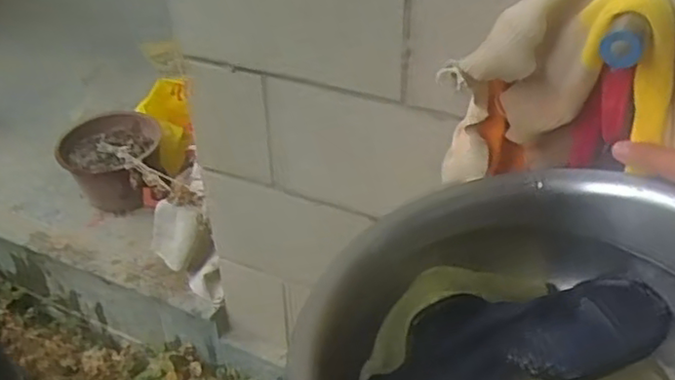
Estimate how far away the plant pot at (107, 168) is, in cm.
144.1
